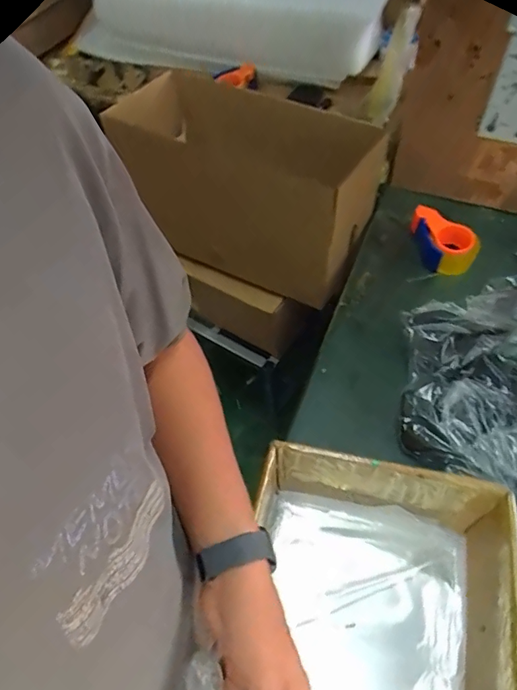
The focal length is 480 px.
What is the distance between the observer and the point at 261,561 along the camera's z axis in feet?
1.22

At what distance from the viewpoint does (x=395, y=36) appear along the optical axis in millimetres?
1279

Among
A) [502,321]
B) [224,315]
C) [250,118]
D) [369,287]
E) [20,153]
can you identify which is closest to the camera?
[20,153]

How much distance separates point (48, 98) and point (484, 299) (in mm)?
856

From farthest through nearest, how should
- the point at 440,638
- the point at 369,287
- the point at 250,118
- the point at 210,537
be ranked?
the point at 250,118
the point at 369,287
the point at 440,638
the point at 210,537

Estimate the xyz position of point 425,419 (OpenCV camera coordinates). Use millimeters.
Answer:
(270, 120, 770)

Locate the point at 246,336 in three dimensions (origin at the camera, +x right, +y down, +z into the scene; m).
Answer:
(-0.031, -0.023, 1.267)

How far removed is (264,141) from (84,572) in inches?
42.18

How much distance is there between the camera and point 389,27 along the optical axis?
4.426 ft

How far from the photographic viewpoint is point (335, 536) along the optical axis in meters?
0.71

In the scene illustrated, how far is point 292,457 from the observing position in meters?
0.61

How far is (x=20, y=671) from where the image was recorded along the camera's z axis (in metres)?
0.28

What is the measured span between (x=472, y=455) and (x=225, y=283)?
27.56 inches

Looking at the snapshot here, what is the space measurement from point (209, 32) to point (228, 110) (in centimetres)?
42.1

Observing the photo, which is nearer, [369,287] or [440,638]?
[440,638]

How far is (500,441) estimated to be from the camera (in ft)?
2.30

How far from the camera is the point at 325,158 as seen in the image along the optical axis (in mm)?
988

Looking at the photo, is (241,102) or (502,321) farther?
(241,102)

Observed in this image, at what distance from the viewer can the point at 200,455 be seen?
39.9 centimetres

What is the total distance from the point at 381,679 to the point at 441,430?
35.2 cm

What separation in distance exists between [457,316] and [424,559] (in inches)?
16.91

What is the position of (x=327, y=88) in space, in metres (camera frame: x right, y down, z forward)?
(0.187, -0.696, 1.296)

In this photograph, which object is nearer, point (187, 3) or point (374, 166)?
point (374, 166)
